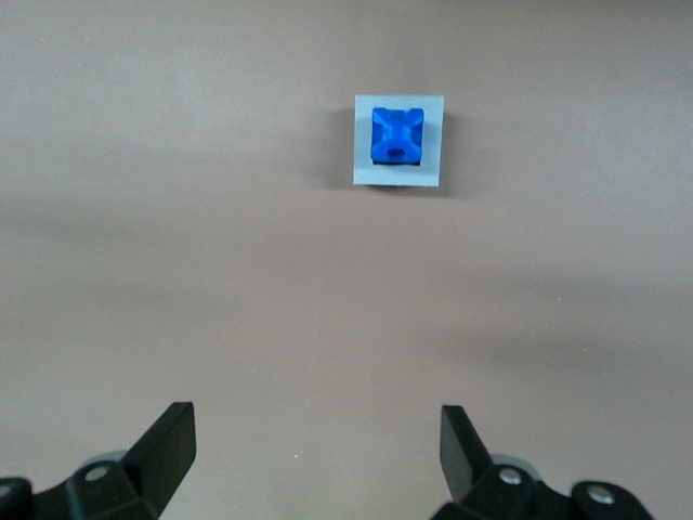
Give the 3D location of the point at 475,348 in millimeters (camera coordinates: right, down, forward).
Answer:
(165, 116, 553)

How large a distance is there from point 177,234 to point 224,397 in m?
0.241

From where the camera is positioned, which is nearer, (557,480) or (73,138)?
(73,138)

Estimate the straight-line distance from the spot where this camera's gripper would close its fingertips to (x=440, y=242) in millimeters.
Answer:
400

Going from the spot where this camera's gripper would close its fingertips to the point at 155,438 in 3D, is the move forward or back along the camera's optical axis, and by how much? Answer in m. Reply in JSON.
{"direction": "back", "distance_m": 0.040}

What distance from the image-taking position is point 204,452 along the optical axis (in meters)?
0.621

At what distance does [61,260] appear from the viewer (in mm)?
575

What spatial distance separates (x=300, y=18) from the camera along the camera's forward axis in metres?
0.487

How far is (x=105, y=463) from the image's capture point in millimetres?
107

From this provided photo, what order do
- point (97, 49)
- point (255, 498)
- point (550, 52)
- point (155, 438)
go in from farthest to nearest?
1. point (255, 498)
2. point (97, 49)
3. point (550, 52)
4. point (155, 438)

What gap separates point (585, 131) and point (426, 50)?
21.0 cm

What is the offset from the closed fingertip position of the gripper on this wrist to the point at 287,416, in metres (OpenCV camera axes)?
(-0.082, 0.170, 0.442)

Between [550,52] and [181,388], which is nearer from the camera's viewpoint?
[550,52]

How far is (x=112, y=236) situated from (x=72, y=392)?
0.836ft

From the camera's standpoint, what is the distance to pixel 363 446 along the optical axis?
59.7cm

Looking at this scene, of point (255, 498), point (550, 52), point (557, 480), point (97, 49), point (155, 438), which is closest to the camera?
point (155, 438)

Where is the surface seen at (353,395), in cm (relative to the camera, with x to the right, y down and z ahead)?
(0.3, 18.9, 58.2)

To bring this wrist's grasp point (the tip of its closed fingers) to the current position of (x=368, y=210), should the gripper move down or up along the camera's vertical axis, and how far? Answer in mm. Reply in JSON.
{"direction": "up", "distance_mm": 116}

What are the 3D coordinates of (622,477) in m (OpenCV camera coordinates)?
(0.375, 0.300, 0.572)

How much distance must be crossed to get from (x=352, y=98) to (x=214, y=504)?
626 mm

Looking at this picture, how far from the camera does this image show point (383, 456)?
59.7cm

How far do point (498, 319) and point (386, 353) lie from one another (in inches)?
6.10

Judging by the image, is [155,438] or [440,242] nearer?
[155,438]

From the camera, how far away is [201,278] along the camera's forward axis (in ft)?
1.852

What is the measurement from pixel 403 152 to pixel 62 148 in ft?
1.480

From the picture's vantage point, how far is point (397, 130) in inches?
16.30

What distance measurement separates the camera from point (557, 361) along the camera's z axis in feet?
1.795
